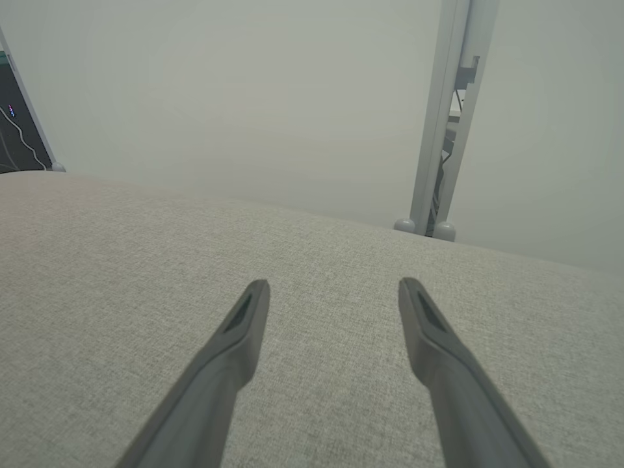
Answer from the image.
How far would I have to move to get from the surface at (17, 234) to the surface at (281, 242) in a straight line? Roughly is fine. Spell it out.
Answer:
twenty-four centimetres
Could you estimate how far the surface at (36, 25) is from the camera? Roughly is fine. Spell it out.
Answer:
seventy-three centimetres
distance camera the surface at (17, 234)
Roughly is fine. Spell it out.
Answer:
twenty-nine centimetres
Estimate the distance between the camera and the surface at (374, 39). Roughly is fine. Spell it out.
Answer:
forty-nine centimetres
